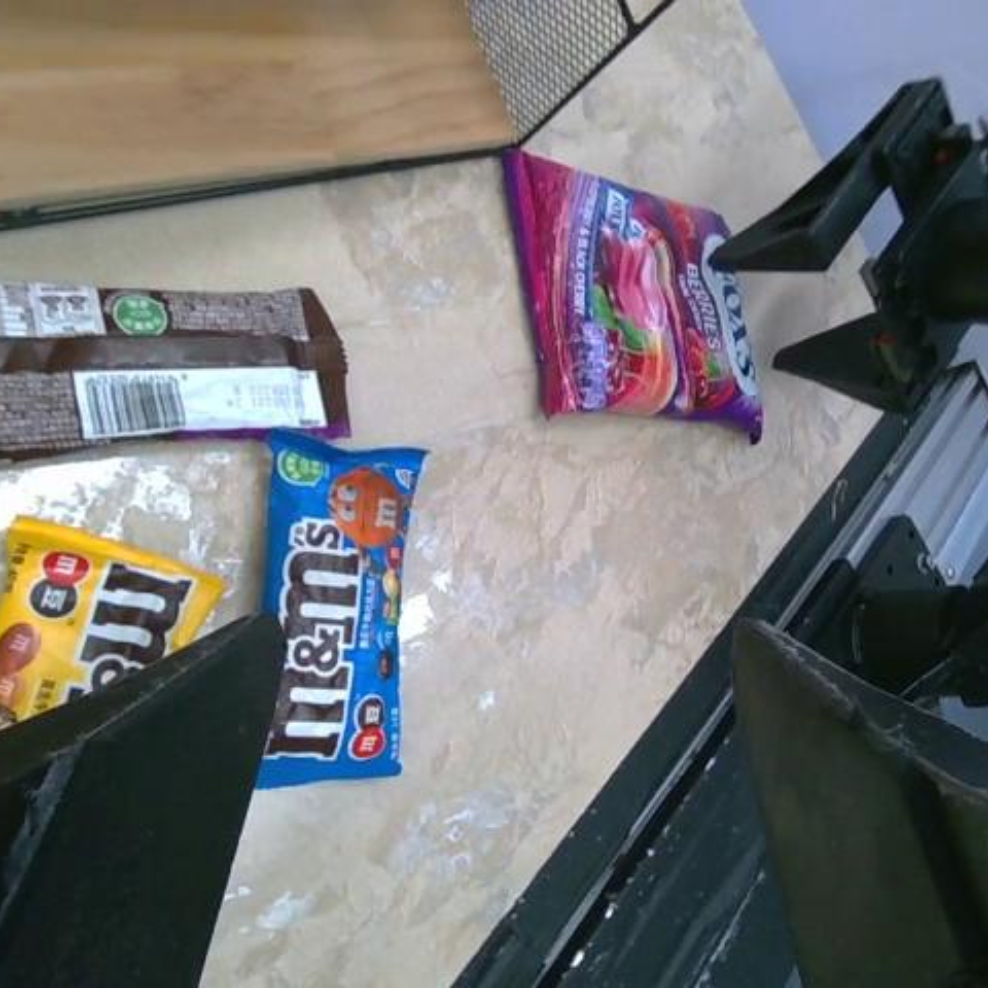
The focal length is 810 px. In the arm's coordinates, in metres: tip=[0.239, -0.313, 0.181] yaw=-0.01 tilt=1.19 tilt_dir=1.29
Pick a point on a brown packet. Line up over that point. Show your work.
Brown packet: pixel (15, 369)
Where the gripper would land: (249, 672)
Offset right in the image ≈ -0.085 m
Offset up in the image ≈ 0.087 m
Image right, in the arm's axes = (cos(yaw), sin(yaw)) = (cos(-0.01), sin(-0.01)) = (1.000, -0.010)
Image up, in the arm's axes = (-sin(yaw), cos(yaw)) = (0.010, 1.000)
Move = offset right * image right + offset up * image up = -0.085 * (1.000, -0.010) + 0.087 * (0.010, 1.000) = (-0.084, 0.088) m
Target = tip + move = (0.239, -0.313) + (-0.084, 0.088) = (0.155, -0.225) m
Length of the move = sqrt((-0.084)^2 + 0.088^2) = 0.122 m
Lined up already (within 0.02 m)? 0.122 >= 0.02, so no
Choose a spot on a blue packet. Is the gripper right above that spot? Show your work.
Blue packet: pixel (340, 503)
Where the gripper would land: (249, 672)
Offset right in the image ≈ 0.020 m
Offset up in the image ≈ 0.060 m
Image right, in the arm's axes = (cos(yaw), sin(yaw)) = (cos(-0.01), sin(-0.01)) = (1.000, -0.010)
Image up, in the arm's axes = (-sin(yaw), cos(yaw)) = (0.010, 1.000)
Move = offset right * image right + offset up * image up = 0.020 * (1.000, -0.010) + 0.060 * (0.010, 1.000) = (0.021, 0.060) m
Target = tip + move = (0.239, -0.313) + (0.021, 0.060) = (0.260, -0.253) m
Length of the move = sqrt(0.021^2 + 0.060^2) = 0.064 m
Lined up (within 0.02 m)? 0.064 >= 0.02, so no
